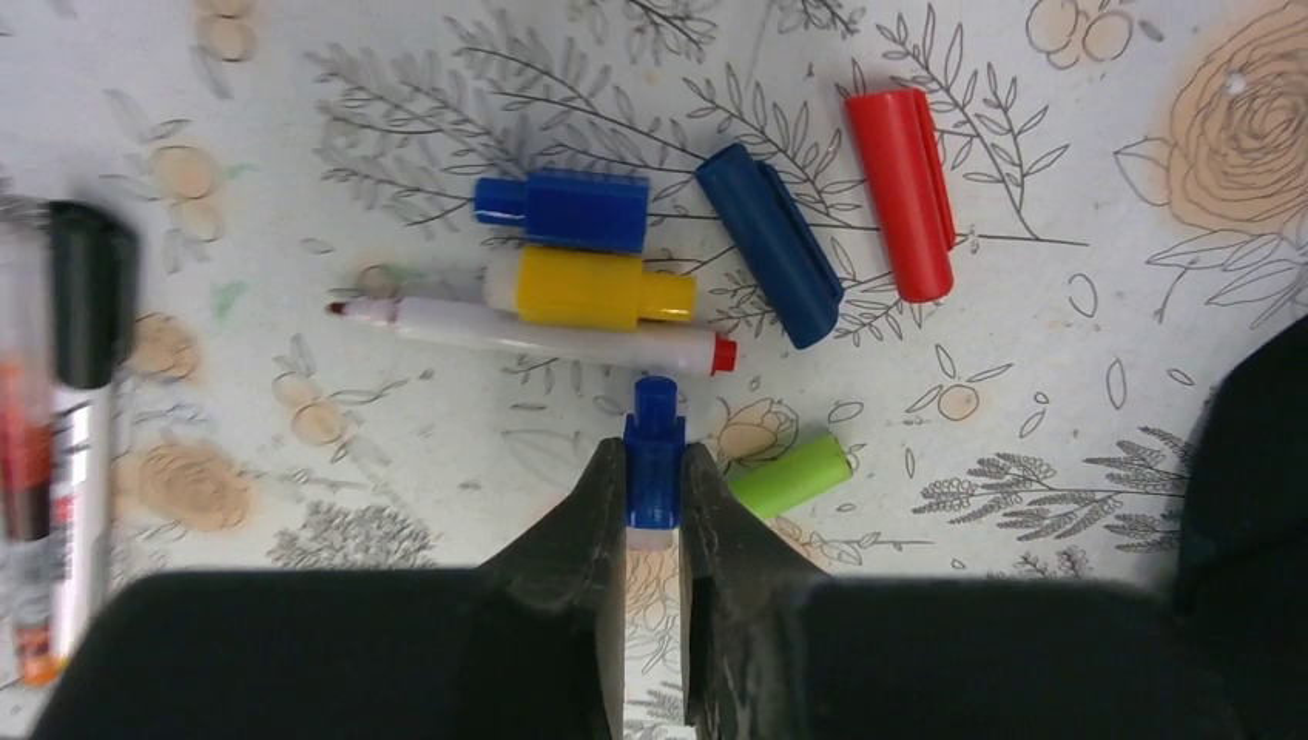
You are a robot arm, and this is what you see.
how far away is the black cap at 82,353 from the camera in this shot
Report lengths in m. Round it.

0.14 m.

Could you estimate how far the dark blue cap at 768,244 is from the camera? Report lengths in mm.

128 mm.

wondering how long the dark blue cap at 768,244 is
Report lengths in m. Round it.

0.04 m.

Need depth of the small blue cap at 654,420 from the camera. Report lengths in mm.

138 mm.

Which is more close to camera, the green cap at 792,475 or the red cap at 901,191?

The red cap.

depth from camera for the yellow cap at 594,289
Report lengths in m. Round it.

0.13 m.

